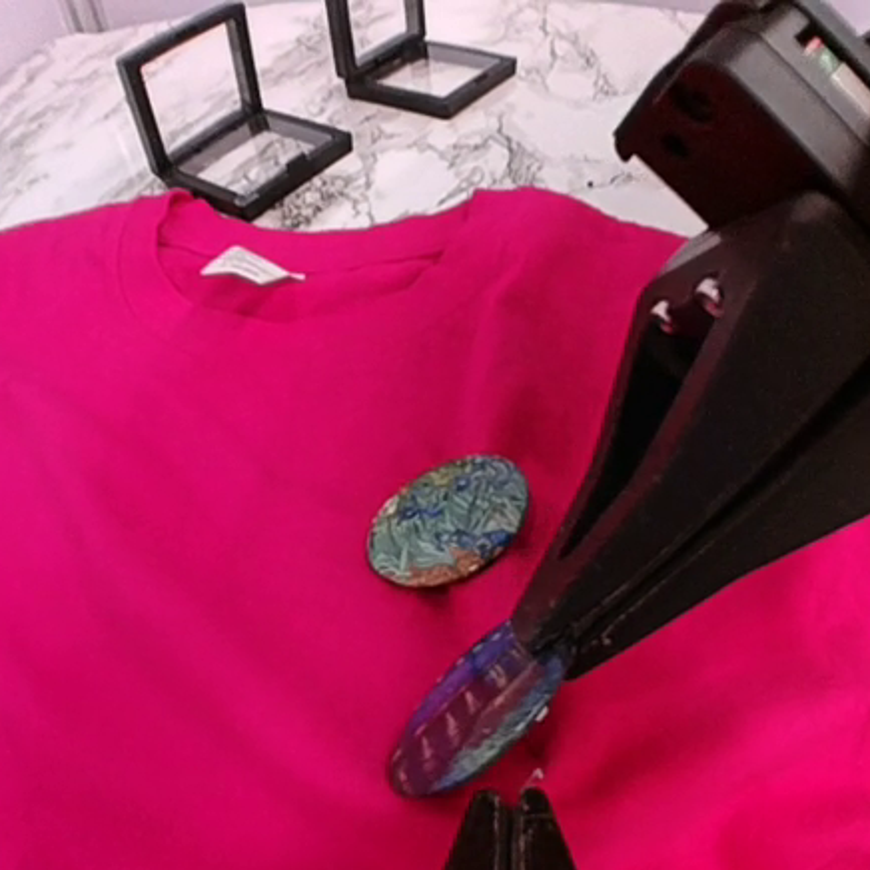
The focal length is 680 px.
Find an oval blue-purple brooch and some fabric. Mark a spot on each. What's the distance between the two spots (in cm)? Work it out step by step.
Oval blue-purple brooch: pixel (457, 517), depth: about 17.4 cm
Fabric: pixel (150, 677), depth: about 16.2 cm
Difference in the image plane: about 9.5 cm
Depth difference = 17.4 - 16.2 = 1.2 cm
Straight-line distance = sqrt(difference in the image plane^2 + depth difference^2) = sqrt(9.5^2 + 1.2^2) = 9.6 cm
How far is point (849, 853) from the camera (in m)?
0.12
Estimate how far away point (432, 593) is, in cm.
17.3
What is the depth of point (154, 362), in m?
0.22
